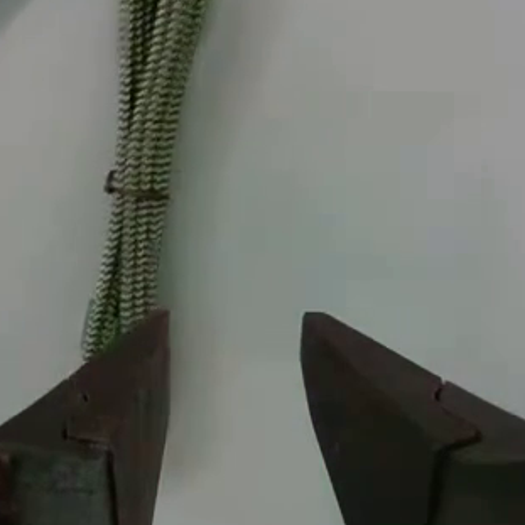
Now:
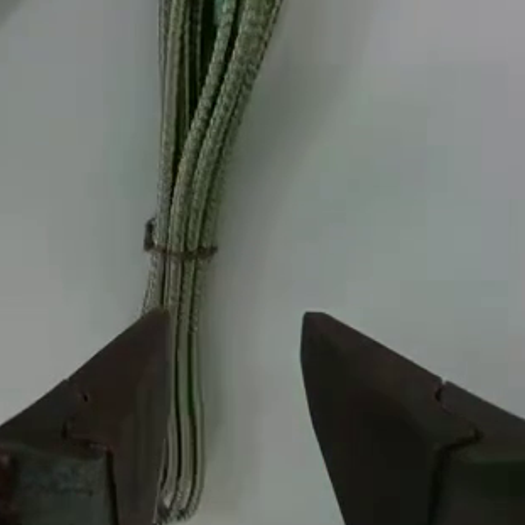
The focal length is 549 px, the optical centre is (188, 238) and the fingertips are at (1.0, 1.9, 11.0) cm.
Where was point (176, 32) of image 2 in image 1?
[129, 9]
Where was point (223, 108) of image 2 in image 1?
[170, 60]
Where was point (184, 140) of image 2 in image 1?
[138, 90]
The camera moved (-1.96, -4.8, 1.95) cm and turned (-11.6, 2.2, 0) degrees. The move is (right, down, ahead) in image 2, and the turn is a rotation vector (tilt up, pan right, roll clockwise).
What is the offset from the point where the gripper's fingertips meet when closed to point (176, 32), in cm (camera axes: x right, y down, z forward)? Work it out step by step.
Match in image 1: (129, 9)
Lens distortion: small
Corrected for the turn = (129, 9) rotated by (11.6, -2.2, 0) degrees = (99, -137)
Shift in y = -137 − 32 = -169 px
Pixels from centre = -137 − 238 = -375 px
Depth = (focal length × move down − pixels from centre × move ahead) / shift = (549 × (-4.8) − (-375) × 1.95) / (-169) = (-2635.2 − (-731.25)) / (-169) = -1903.95 / (-169) = 11.3 cm
Right of the camera = (x − centre x) × depth / focal length = (176 − 188) × 11.3 / 549 = -0.2 cm
Down from the camera = (y − centre y) × depth / focal length = (32 − 238) × 11.3 / 549 = -4.2 cm
From the fingertips = (right, down, depth) − fingertips = (-0.2, -4.2, 11.3) − (1.0, 1.9, 11.0) = (-1.2, -6.1, 0.3) cm
Between the fingers? no
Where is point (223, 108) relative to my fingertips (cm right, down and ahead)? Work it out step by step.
Match in image 1: (170, 60)
Lens distortion: small
Corrected for the turn = (170, 60) rotated by (11.6, -2.2, 0) degrees = (146, -74)
Shift in y = -74 − 108 = -182 px
Pixels from centre = -74 − 238 = -312 px
Depth = (focal length × move down − pixels from centre × move ahead) / shift = (549 × (-4.8) − (-312) × 1.95) / (-182) = (-2635.2 − (-608.4)) / (-182) = -2026.8 / (-182) = 11.1 cm
Right of the camera = (x − centre x) × depth / focal length = (223 − 188) × 11.1 / 549 = 0.7 cm
Down from the camera = (y − centre y) × depth / focal length = (108 − 238) × 11.1 / 549 = -2.6 cm
From the fingertips = (right, down, depth) − fingertips = (0.7, -2.6, 11.1) − (1.0, 1.9, 11.0) = (-0.3, -4.5, 0.1) cm
Between the fingers? no
